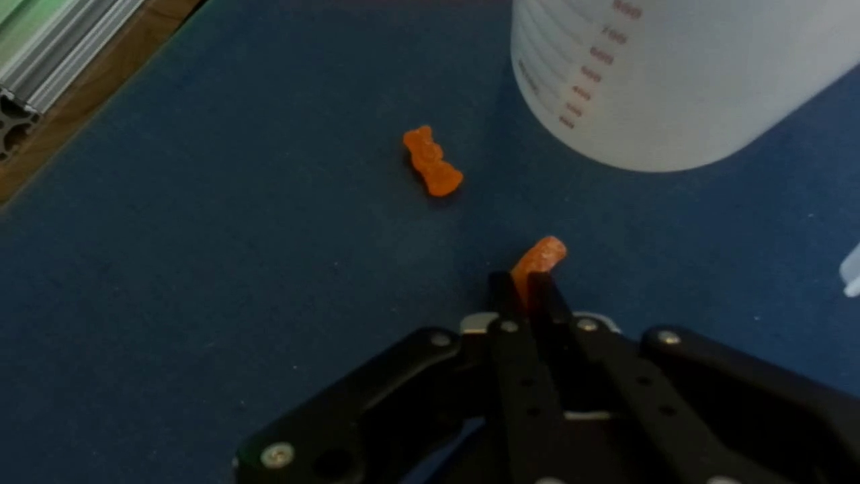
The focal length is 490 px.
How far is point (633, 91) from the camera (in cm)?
13.5
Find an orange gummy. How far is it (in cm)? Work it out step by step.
Pixel: (443, 177)
Opposite edges: (410, 130), (451, 191)
Span in pixels = √((451 − 410)² + (191 − 130)²) = 73 px
Real span ≈ 2.9 cm
Distance = focal length × real span / span in pixels = 490 × 2.9 / 73 = 19.5 cm
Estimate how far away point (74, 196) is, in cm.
18.4
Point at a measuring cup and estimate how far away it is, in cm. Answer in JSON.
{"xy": [658, 79], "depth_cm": 12.7}
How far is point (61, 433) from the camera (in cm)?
16.2
